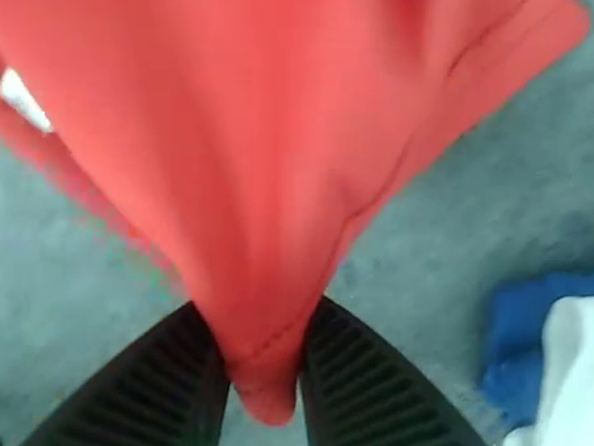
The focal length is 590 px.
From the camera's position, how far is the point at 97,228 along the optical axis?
19.9 cm

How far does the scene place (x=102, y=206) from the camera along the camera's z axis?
19.4 centimetres

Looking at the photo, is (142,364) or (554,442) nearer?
(142,364)

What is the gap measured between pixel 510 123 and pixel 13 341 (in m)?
0.188

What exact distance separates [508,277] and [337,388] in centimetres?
12.1

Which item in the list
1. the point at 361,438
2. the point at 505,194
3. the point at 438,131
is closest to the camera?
the point at 361,438

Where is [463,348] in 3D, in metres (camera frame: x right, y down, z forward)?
(0.061, 0.046, 0.217)

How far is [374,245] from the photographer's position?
20.0 centimetres

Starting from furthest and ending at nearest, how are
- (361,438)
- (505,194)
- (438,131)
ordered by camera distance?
1. (505,194)
2. (438,131)
3. (361,438)

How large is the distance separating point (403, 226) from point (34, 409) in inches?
6.25

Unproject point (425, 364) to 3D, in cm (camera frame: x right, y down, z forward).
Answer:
(4.8, 5.2, 22.1)

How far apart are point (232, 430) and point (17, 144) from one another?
0.134 m

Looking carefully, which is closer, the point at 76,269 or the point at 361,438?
the point at 361,438

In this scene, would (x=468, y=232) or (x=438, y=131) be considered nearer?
(x=438, y=131)

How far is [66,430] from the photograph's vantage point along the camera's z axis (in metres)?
0.084

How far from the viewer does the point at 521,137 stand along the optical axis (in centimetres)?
18.1

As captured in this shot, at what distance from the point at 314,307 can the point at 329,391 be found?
2.8 cm

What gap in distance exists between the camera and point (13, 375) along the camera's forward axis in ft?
0.746

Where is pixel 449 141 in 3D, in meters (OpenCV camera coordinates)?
(0.044, -0.024, 0.169)

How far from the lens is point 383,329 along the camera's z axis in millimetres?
215

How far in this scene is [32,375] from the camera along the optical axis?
227 mm

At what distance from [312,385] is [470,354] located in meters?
0.128

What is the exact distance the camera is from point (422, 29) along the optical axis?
146 millimetres
